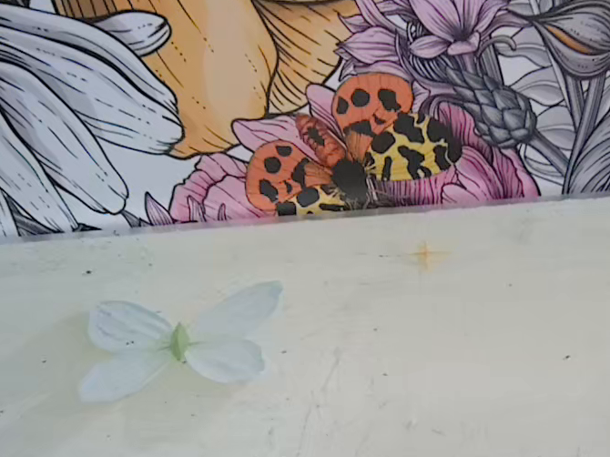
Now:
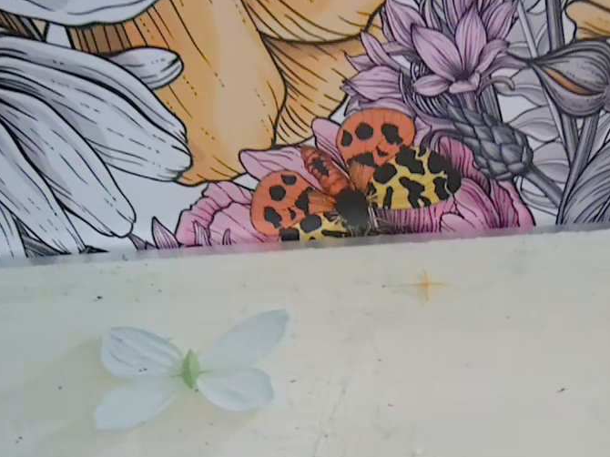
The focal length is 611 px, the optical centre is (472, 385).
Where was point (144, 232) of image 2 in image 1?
[137, 208]
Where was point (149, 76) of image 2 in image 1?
[137, 42]
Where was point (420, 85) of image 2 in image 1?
[417, 46]
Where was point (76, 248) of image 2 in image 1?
[68, 226]
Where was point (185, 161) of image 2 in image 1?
[176, 132]
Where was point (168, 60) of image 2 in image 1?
[156, 25]
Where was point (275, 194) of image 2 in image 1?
[270, 166]
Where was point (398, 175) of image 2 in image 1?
[396, 144]
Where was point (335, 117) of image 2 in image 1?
[329, 83]
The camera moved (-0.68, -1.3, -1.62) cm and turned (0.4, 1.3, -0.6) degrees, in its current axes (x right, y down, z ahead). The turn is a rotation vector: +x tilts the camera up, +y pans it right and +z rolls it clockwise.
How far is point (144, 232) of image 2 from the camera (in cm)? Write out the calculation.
Match in image 1: (137, 208)
Lens distortion: small, but non-square pixels can throw off triangulation
Depth ≈ 44.6 cm
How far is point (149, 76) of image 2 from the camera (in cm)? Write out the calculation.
Match in image 1: (137, 42)
Lens distortion: small, but non-square pixels can throw off triangulation
Depth ≈ 38.3 cm
